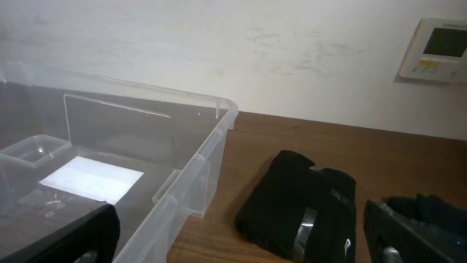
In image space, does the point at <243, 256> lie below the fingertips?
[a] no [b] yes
[b]
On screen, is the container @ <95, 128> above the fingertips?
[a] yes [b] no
[a]
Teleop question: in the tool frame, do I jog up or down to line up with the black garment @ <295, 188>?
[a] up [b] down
[b]
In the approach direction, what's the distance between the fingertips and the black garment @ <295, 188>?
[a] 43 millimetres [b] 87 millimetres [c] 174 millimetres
[c]
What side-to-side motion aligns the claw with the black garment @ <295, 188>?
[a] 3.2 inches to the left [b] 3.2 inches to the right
[b]
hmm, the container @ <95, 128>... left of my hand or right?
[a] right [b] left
[b]
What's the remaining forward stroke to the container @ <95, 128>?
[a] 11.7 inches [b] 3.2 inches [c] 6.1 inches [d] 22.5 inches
[a]
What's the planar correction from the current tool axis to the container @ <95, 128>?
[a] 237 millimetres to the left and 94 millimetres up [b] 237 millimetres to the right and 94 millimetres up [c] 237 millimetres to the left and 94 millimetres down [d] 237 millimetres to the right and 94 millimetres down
[c]
